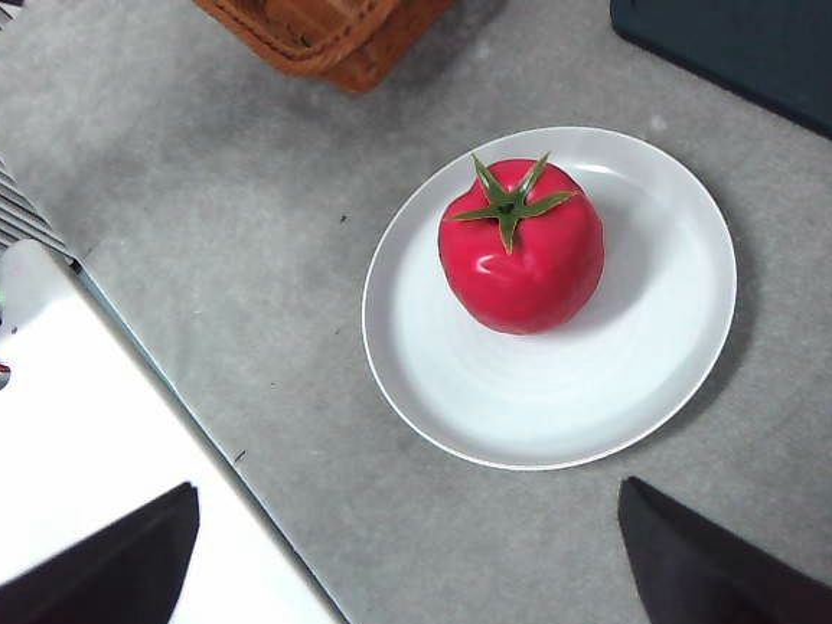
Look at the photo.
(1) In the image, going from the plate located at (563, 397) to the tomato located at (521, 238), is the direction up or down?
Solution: Up
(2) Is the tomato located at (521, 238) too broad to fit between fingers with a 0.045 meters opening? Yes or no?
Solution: Yes
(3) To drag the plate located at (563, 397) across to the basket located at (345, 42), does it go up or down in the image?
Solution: Up
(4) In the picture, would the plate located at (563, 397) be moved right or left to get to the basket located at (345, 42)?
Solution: Left
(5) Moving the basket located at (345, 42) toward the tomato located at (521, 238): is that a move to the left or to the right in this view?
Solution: Right
